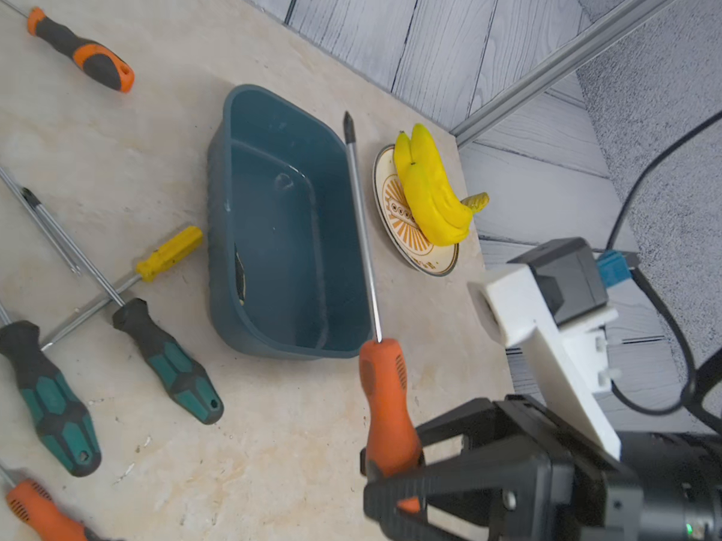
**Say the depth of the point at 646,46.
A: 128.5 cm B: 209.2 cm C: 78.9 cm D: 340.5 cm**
C

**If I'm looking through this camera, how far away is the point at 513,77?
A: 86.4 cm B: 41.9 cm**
A

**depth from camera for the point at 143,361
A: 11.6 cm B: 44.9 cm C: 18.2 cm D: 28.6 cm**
D

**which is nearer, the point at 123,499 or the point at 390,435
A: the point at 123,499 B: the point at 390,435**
B

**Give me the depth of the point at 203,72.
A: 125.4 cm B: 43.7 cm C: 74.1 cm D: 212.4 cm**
B

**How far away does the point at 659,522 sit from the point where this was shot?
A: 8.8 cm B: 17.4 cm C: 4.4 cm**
B

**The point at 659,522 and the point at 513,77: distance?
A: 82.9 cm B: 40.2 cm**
A

